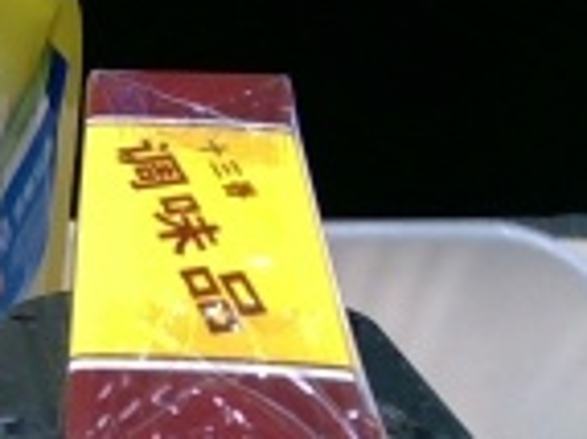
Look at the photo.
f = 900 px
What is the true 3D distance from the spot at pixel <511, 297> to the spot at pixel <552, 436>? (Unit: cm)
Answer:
Straight line: 4.2 centimeters.
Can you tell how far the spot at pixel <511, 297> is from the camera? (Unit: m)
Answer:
0.279 meters or so.
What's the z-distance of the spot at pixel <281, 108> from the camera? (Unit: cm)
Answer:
About 10.7 centimeters from the camera.
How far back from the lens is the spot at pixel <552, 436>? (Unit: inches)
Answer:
Roughly 10.8 inches from the viewpoint.
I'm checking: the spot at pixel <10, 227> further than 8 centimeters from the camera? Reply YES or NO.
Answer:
YES
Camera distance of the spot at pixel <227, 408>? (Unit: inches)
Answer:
It's about 2.8 inches away.
